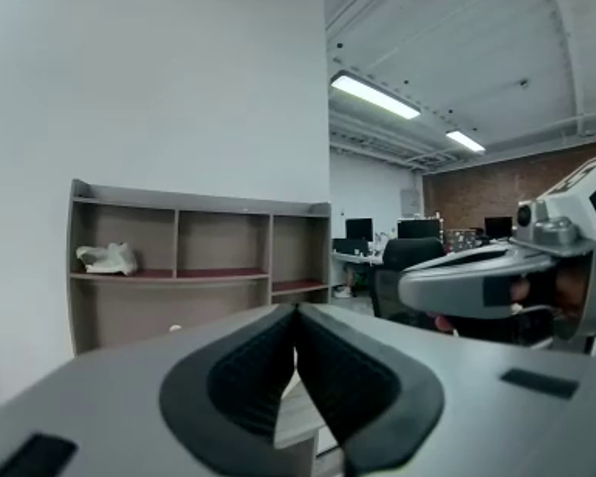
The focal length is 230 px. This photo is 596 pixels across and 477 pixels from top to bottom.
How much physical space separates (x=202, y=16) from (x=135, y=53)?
0.364 m

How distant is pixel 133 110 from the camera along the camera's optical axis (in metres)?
0.658

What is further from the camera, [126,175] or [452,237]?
[452,237]

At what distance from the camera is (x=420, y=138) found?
12.546ft

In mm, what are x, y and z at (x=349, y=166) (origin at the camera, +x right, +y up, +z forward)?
(1028, 1413, 4423)

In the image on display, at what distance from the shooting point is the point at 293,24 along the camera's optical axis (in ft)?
3.056

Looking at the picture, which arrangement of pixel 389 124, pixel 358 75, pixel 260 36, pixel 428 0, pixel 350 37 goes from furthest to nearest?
pixel 389 124
pixel 358 75
pixel 350 37
pixel 428 0
pixel 260 36

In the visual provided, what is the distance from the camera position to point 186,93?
74.1 cm

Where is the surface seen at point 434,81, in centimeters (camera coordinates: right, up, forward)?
(165.3, 179.6, 213.4)

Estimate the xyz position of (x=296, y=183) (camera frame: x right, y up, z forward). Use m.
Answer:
(-0.007, 0.240, 1.003)

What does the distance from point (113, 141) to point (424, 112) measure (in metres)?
3.685

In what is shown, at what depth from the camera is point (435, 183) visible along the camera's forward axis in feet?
16.886

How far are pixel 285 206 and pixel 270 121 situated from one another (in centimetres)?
38.1

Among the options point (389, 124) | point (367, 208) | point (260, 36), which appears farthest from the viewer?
point (367, 208)

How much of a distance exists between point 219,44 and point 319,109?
572 mm

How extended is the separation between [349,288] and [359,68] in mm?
3423

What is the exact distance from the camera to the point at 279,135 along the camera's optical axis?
94.7 cm

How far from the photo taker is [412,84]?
7.428ft

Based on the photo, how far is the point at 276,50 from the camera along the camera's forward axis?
0.900 meters

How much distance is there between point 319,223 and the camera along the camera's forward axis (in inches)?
38.69

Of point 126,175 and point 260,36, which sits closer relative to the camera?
point 126,175

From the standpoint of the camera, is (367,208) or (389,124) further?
(367,208)

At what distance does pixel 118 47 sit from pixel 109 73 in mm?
129
